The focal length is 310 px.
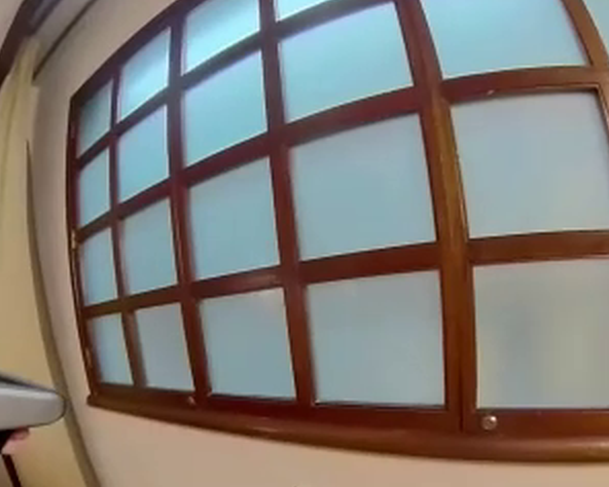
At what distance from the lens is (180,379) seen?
0.716 meters

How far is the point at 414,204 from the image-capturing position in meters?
0.483

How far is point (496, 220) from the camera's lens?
422 millimetres

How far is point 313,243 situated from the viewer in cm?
56.0

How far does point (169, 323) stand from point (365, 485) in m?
0.596

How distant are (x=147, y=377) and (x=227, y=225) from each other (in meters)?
0.516

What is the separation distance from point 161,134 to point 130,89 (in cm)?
26.9

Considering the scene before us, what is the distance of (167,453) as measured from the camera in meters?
0.705

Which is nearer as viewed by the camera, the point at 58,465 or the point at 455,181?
the point at 455,181

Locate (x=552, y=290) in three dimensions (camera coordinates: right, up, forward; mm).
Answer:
(353, -46, 370)

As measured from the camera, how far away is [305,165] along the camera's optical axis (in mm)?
583

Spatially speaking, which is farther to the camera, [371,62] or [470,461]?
[371,62]

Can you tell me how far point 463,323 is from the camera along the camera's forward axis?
1.382ft

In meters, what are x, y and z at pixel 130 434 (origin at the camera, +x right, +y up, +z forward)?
(-0.576, -0.571, 0.795)

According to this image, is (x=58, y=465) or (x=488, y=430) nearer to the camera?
(x=488, y=430)

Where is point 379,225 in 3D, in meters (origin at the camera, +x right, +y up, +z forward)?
(0.120, 0.032, 0.507)

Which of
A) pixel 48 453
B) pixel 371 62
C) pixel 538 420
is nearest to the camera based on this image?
pixel 538 420

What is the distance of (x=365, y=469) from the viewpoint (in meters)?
0.448

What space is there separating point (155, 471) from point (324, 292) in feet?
2.653

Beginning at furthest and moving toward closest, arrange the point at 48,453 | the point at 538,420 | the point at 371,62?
the point at 48,453 → the point at 371,62 → the point at 538,420

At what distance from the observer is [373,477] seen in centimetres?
43.8

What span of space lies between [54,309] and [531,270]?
145.1cm

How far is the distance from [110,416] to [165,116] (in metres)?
0.947
